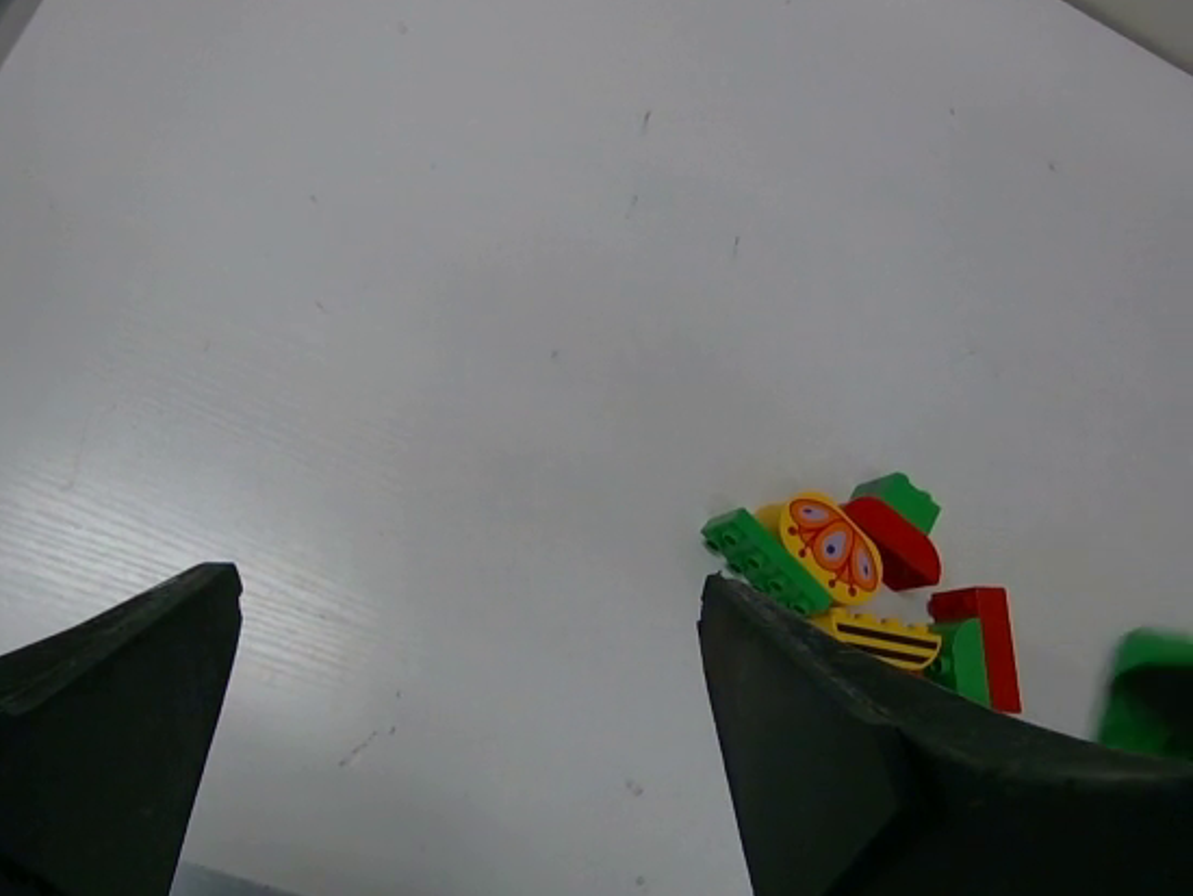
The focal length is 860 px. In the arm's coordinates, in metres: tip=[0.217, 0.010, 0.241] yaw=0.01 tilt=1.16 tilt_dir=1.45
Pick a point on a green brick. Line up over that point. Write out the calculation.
Green brick: pixel (738, 536)
Spot straight below the gripper: (332, 667)
Gap right in the picture ≈ 0.183 m
Gap up in the picture ≈ 0.063 m
Picture right, in the arm's axes = (cos(yaw), sin(yaw)) = (cos(0.01), sin(0.01)) = (1.000, 0.010)
Picture up, in the arm's axes = (-sin(yaw), cos(yaw)) = (-0.010, 1.000)
Move = gap right × picture right + gap up × picture up = 0.183 × (1.000, 0.010) + 0.063 × (-0.010, 1.000) = (0.182, 0.065) m
New position = tip + move = (0.217, 0.010) + (0.182, 0.065) = (0.399, 0.075) m
Length of the move = √(0.182² + 0.065²) = 0.193 m
Lined up to begin with (within 0.02 m)? 0.193 ≥ 0.02, so no
